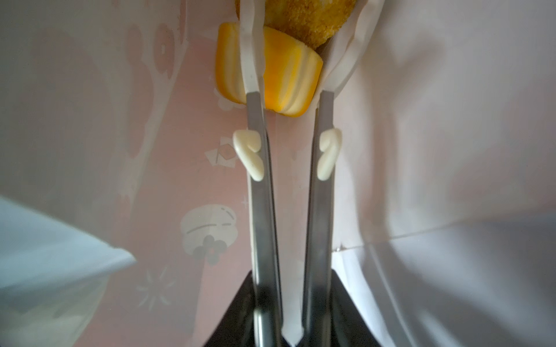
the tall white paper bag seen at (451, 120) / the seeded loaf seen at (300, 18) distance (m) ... 0.134
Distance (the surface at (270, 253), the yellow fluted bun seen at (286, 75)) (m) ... 0.134
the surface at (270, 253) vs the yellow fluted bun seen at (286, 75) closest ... surface at (270, 253)
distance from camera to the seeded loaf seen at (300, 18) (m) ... 0.151
